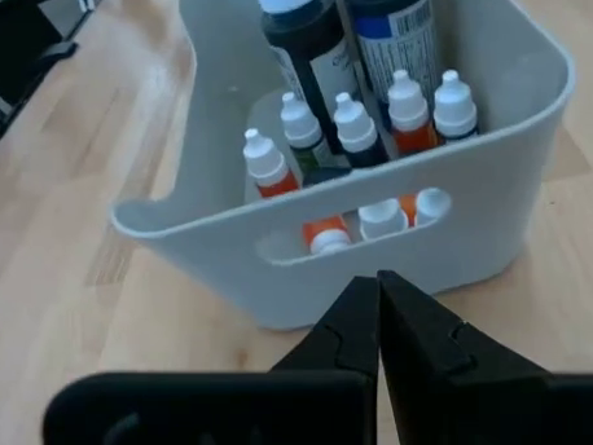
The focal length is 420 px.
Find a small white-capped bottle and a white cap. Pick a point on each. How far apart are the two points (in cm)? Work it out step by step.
Small white-capped bottle: pixel (361, 141), depth ~ 18.9 cm
White cap: pixel (456, 110), depth ~ 17.2 cm
Difference in the image plane ~ 3.9 cm
Depth difference = 18.9 - 17.2 = 1.7 cm
Total distance = sqrt(difference in the image plane**2 + depth difference**2) = sqrt(3.9**2 + 1.7**2) = 4.3 cm
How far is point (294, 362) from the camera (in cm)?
6.1
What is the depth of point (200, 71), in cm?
23.1
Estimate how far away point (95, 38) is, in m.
0.456
